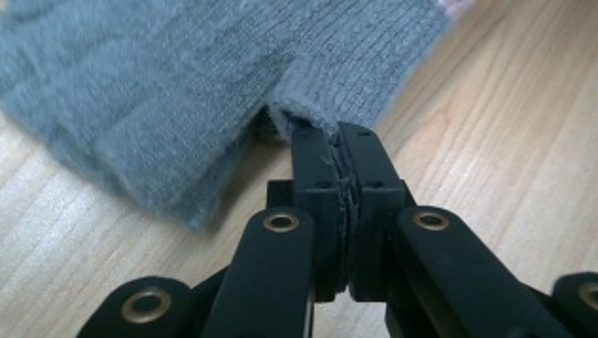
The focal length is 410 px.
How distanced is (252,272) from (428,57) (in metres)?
0.119

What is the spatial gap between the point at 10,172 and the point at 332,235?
0.325ft

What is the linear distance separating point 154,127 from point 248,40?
36mm

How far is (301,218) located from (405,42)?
72mm

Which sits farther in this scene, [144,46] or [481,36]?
[481,36]

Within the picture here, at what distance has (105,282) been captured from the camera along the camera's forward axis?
0.372 feet

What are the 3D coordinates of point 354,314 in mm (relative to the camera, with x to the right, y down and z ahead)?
(16, 43, 121)

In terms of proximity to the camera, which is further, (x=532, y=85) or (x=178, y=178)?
(x=532, y=85)

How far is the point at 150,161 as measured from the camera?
99 millimetres

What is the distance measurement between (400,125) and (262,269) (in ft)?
0.307

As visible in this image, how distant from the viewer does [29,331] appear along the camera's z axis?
10.8 centimetres

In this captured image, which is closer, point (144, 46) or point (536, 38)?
point (144, 46)

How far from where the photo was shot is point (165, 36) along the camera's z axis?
0.111 m

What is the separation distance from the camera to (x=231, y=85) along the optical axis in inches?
4.30

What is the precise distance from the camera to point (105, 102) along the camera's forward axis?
0.102 m

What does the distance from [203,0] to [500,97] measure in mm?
109

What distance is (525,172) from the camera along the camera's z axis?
5.59 inches

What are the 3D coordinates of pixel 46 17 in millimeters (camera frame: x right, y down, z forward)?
(-69, -41, 111)

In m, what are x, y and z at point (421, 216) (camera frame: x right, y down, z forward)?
(0.022, 0.008, 0.073)

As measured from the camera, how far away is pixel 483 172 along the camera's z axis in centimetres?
14.0

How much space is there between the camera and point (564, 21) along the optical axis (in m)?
0.164
